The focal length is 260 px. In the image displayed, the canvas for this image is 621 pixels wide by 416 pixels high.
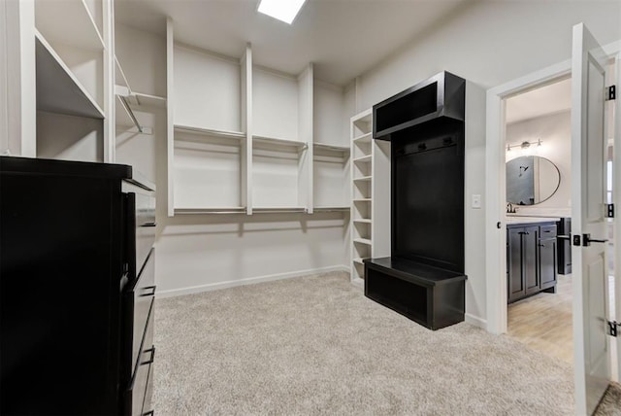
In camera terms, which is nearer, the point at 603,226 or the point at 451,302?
the point at 603,226

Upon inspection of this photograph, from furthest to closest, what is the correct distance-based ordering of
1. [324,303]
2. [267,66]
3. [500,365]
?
[267,66] → [324,303] → [500,365]

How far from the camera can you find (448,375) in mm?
1680

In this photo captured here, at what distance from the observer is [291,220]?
12.8 feet

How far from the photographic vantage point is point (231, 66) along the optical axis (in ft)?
11.4

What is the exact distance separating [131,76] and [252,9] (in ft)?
5.08

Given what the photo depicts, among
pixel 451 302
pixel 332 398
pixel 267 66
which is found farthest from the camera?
pixel 267 66

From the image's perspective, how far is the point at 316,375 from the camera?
66.2 inches

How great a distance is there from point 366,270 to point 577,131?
2.19 metres

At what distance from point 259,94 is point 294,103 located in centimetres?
53

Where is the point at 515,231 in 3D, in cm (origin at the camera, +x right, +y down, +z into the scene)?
(220, 25, 282)

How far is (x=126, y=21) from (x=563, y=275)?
674 cm

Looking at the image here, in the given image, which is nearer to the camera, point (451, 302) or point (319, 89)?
point (451, 302)

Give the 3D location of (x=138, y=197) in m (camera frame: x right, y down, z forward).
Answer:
(-0.55, -0.03, 0.84)

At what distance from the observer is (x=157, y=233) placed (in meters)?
3.07

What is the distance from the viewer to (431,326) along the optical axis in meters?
2.29

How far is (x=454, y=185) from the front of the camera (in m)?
2.58

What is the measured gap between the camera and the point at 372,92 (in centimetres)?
373

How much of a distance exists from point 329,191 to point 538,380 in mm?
3101

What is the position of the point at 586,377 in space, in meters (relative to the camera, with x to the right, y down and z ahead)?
(1.38, 0.85, 1.32)

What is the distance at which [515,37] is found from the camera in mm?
2141

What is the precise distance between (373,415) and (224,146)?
3.11 m

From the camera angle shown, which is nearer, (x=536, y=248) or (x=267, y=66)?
(x=536, y=248)
